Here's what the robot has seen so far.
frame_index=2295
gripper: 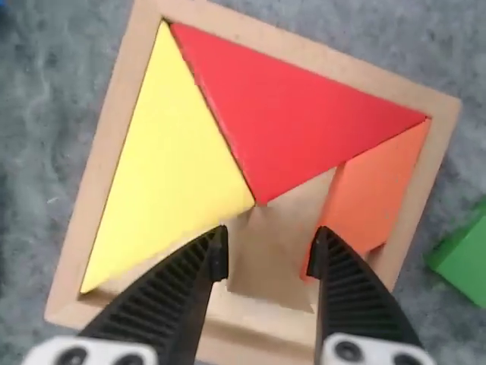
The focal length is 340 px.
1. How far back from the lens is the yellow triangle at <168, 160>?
0.123 meters.
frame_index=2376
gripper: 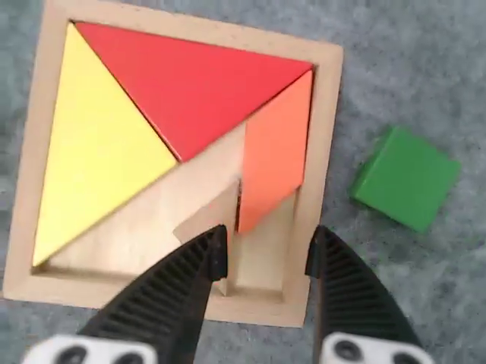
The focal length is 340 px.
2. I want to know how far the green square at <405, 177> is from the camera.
0.150 meters.
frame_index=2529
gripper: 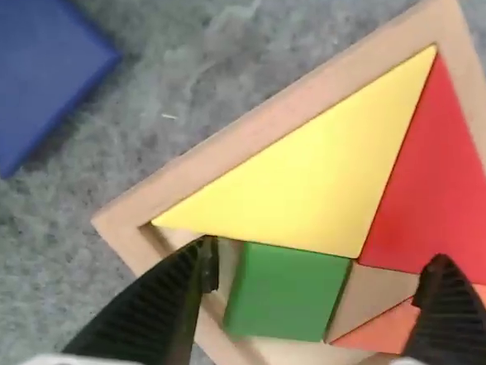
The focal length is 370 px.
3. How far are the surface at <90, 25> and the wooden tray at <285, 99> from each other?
0.057 meters.
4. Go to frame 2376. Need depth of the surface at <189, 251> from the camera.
0.108 meters.
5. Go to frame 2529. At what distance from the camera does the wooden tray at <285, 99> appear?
0.111 meters.
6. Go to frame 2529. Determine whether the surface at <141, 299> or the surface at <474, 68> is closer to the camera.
The surface at <141, 299>.
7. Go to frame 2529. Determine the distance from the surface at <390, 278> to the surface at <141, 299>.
0.090 meters.
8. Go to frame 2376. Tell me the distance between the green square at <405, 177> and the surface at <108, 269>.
0.133 meters.
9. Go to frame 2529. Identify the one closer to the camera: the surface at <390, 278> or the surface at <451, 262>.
The surface at <451, 262>.
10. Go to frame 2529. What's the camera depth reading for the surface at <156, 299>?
0.094 meters.
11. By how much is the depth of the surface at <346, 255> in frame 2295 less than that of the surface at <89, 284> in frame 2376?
0.030 meters.
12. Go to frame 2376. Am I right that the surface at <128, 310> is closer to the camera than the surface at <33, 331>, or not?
Yes.
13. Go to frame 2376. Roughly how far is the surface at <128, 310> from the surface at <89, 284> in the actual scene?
0.064 meters.
